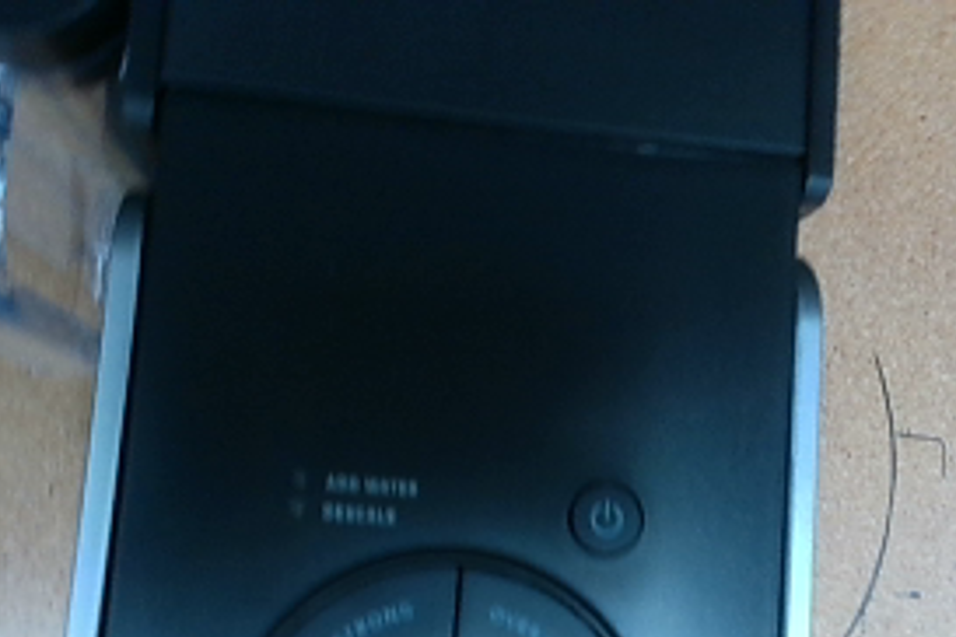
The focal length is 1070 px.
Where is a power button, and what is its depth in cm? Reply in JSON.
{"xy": [607, 519], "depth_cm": 17.6}
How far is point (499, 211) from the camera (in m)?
0.179
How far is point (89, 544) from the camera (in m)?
0.167
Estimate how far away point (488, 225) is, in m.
0.178
